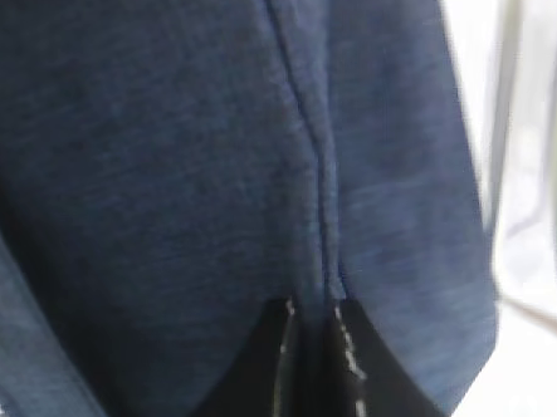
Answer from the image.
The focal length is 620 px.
Euclidean distance the surface at x=77, y=313 to the surface at x=279, y=6	2.9 inches
the surface at x=77, y=313 depth from viewpoint	5.2 inches
viewer distance to the surface at x=279, y=6	4.1 inches
the surface at x=288, y=230 camera depth	4.4 inches
Distance (the surface at x=231, y=109, the surface at x=288, y=230)	1.0 inches
d(the surface at x=275, y=185, the surface at x=268, y=136)	0.4 inches
the surface at x=231, y=109 camera distance	4.4 inches
